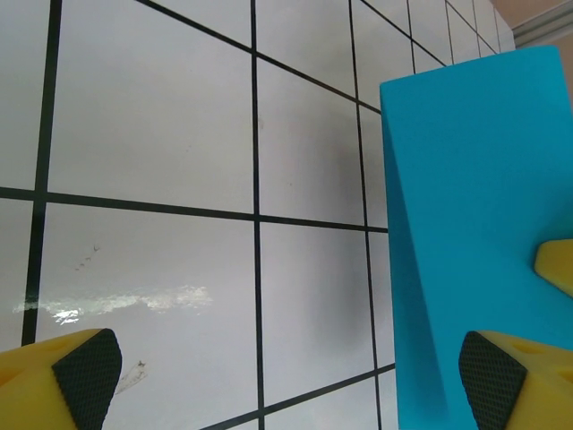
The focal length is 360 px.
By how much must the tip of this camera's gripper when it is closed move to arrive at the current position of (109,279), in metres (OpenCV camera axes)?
(-0.072, -0.009, 0.048)

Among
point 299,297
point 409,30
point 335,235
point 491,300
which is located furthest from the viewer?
point 409,30

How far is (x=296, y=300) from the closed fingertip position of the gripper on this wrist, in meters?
0.113

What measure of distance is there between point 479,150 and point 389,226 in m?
0.056

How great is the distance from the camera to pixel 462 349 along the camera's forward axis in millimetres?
94

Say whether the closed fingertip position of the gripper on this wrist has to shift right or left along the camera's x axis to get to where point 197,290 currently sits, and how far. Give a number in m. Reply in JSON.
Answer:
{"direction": "left", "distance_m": 0.042}

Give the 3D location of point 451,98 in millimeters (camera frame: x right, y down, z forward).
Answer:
(83, -58, 174)

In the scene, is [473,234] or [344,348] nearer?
[473,234]

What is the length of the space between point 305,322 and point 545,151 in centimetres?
15.0

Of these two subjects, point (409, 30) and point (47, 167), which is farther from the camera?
point (409, 30)

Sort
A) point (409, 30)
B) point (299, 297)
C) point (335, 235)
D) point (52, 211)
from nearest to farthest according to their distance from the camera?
point (52, 211) < point (299, 297) < point (335, 235) < point (409, 30)

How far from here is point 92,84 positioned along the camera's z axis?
0.148m

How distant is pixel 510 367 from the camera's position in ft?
0.245

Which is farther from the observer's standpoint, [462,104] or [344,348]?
[344,348]

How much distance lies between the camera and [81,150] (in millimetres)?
141

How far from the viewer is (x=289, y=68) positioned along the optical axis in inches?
9.05

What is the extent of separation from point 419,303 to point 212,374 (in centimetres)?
10.4

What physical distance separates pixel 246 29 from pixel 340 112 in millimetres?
88

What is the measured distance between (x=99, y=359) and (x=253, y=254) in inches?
4.31

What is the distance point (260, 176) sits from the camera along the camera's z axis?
201mm

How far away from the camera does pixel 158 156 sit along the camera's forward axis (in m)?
0.162

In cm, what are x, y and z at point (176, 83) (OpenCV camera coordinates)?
(-5.3, -6.6, 17.4)

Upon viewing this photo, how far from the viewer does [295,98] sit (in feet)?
0.753

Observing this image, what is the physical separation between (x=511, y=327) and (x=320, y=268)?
10.4cm

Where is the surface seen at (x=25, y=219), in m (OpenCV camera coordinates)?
(-0.093, 0.001, 0.126)

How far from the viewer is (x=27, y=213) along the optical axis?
0.126 metres

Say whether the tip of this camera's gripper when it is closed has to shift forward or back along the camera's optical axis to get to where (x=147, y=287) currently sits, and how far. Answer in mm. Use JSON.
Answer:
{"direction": "forward", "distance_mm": 57}
